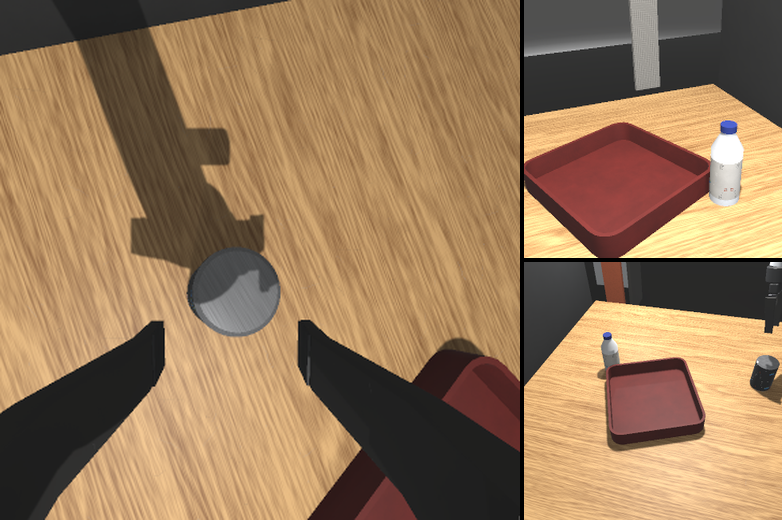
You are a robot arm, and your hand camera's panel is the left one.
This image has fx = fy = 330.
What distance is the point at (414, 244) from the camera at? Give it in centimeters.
44.6 centimeters.
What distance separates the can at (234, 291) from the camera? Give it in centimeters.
26.6 centimeters.
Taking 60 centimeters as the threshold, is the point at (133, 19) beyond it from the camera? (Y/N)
N.
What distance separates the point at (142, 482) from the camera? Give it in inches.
13.0 inches.
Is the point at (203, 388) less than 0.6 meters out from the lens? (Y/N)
Y.
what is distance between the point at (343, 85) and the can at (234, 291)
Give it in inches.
13.3 inches.
